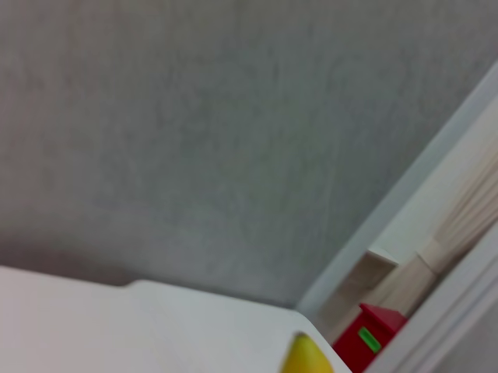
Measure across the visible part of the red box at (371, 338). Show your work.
Real size: about 9.9 cm
Endpoints: (353, 322), (382, 347)
Apparent size = sqrt((382 - 353)^2 + (347 - 322)^2) = 38 px
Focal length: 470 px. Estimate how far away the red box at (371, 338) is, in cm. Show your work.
Depth = focal length * real size / apparent size = 470 * 9.9 / 38 = 122.4 cm
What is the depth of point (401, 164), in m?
0.72
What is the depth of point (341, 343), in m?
1.31
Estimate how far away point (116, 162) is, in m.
0.48
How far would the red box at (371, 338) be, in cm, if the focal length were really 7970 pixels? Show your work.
Depth = focal length * real size / apparent size = 7970 * 9.9 / 38 = 2076.4 cm
